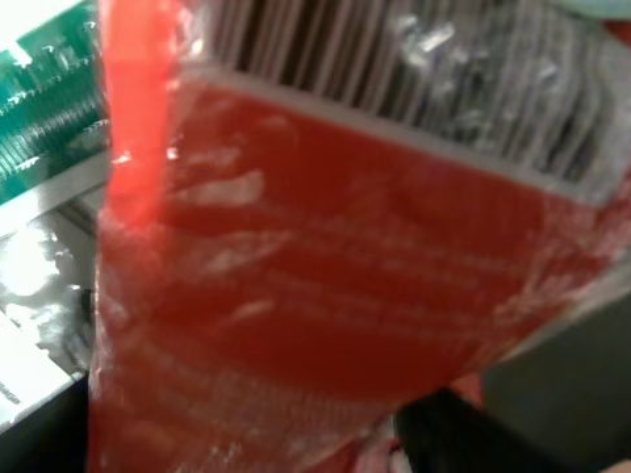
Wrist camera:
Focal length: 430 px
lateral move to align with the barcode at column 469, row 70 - 0.032 m right
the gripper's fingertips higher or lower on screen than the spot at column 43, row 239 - lower
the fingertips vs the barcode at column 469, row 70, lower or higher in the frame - lower
